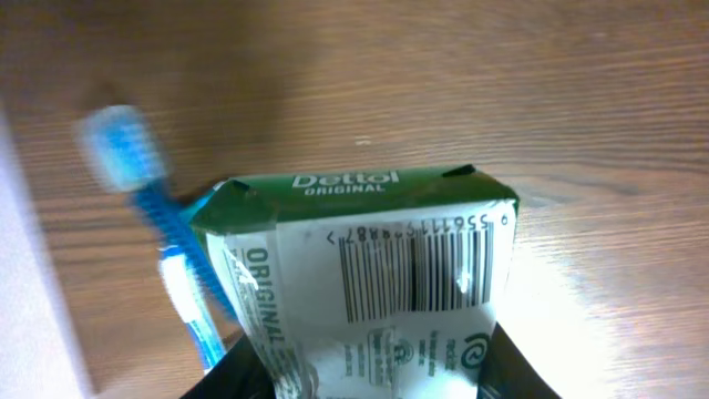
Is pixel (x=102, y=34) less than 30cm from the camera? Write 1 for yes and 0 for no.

1

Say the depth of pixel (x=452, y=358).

6.7cm

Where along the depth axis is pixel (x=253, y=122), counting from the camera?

17.4cm

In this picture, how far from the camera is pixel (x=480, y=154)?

18.2cm

